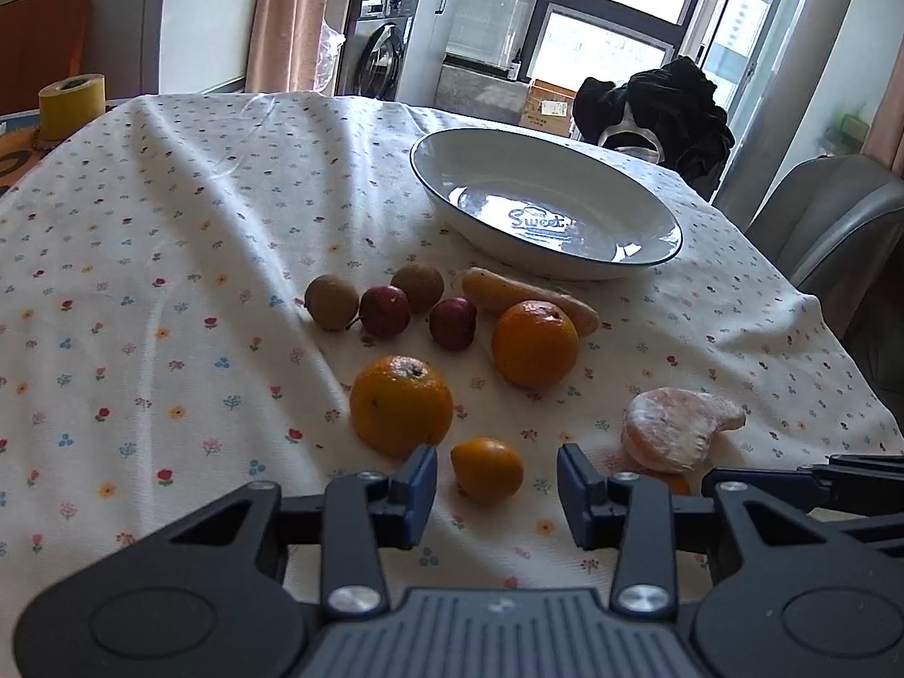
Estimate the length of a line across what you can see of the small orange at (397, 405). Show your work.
Physical size ≈ 3.9 cm
Opposite edges: (352, 425), (446, 385)
Size in the image = sqrt((446 - 352)^2 + (425 - 385)^2) = 102 px
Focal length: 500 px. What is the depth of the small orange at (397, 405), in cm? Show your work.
Depth = focal length * physical size / size in the image = 500 * 3.9 / 102 = 19.1 cm
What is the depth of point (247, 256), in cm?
24.0
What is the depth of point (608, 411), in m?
0.246
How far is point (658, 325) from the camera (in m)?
0.311
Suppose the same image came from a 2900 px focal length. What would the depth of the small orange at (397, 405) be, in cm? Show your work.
Depth = focal length * physical size / size in the image = 2900 * 3.9 / 102 = 110.9 cm
